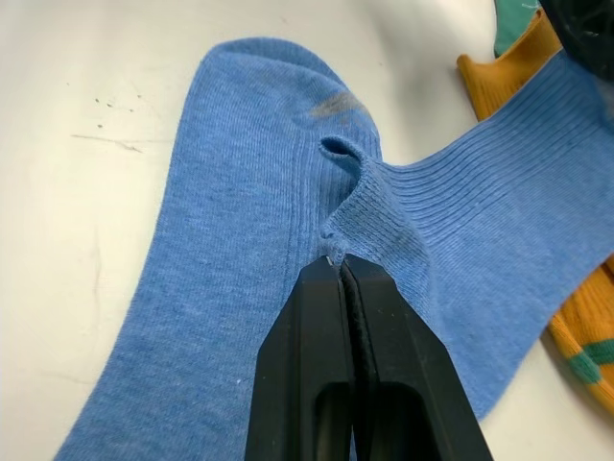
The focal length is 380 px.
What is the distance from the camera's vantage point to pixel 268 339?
0.07 meters

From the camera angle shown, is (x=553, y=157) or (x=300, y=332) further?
(x=553, y=157)

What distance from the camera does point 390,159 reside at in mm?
157

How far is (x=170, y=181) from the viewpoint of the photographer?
0.12 metres

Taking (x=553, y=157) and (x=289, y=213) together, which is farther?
(x=553, y=157)

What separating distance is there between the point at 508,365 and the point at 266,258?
3.49 inches

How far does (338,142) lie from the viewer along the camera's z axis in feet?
0.43

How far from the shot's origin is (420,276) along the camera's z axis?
0.12 m

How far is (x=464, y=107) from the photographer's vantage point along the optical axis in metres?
0.19

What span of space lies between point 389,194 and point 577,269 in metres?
0.08

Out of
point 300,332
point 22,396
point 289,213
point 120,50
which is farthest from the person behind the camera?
point 120,50

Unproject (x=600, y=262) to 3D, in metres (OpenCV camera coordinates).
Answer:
(0.118, 0.013, 0.148)

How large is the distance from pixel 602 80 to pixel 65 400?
0.22m

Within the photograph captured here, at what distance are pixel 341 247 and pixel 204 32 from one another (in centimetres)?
11.6

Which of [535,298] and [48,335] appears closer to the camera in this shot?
[48,335]

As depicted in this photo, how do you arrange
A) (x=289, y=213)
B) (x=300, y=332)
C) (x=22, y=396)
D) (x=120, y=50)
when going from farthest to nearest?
1. (x=120, y=50)
2. (x=289, y=213)
3. (x=22, y=396)
4. (x=300, y=332)

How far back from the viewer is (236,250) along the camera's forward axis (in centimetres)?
11.3

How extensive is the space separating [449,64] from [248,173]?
141mm

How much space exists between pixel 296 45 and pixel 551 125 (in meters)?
0.12

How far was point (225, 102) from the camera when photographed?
0.14 meters

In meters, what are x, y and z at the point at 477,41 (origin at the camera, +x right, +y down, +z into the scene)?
(0.103, -0.112, 0.222)

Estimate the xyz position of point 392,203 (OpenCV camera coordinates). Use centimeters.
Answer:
(2.9, -0.9, 12.5)

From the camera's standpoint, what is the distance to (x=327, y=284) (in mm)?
78
